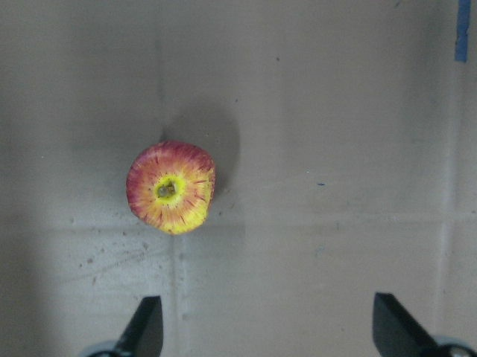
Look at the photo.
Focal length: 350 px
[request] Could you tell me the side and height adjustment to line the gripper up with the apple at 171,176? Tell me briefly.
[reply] 2.4 inches left and 2.0 inches up, then it's aligned.
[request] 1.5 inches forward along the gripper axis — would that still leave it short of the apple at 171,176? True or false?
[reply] True
